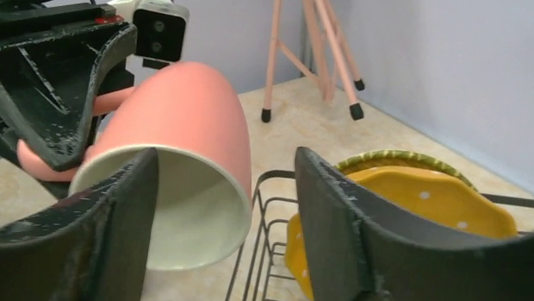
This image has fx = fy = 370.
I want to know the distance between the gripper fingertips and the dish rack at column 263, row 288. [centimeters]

32.8 cm

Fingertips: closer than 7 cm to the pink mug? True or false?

true

